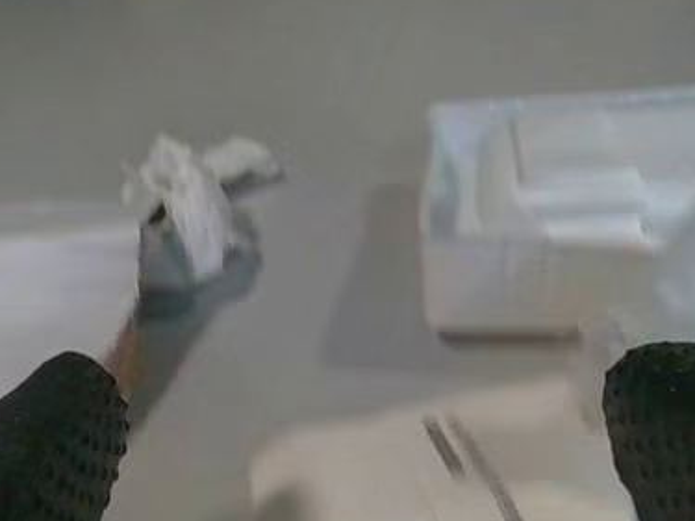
Operator: Of the two, the spot at pixel (301, 151) and the spot at pixel (440, 165), which is closest to the camera?
Robot: That would be the spot at pixel (440, 165).
Operator: Work out how far the spot at pixel (49, 393) is from the camera's viewpoint.
Robot: I'd say 8.1 centimeters.
Operator: Can you tell how far the spot at pixel (106, 381) is from the camera?
Robot: 9.3 centimeters, roughly.
